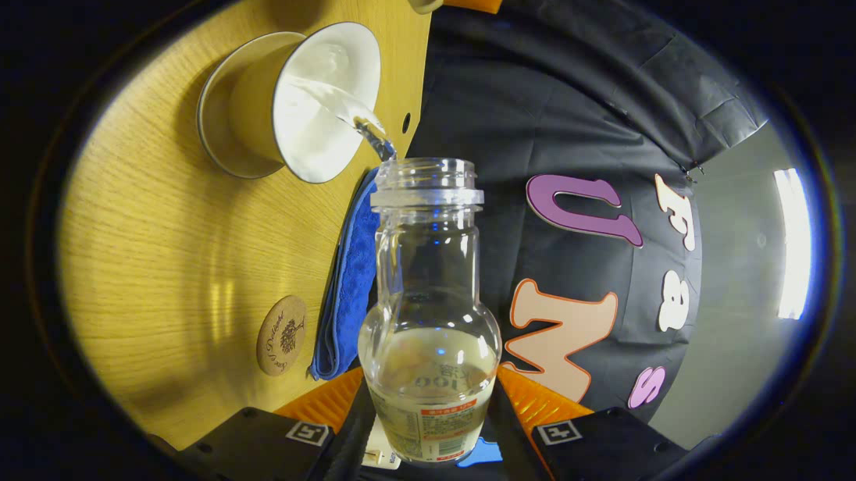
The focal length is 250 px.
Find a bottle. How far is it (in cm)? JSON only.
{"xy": [429, 334], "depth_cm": 8.9}
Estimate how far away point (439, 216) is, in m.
0.083
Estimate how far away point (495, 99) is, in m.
0.624
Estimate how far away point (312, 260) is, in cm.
28.2
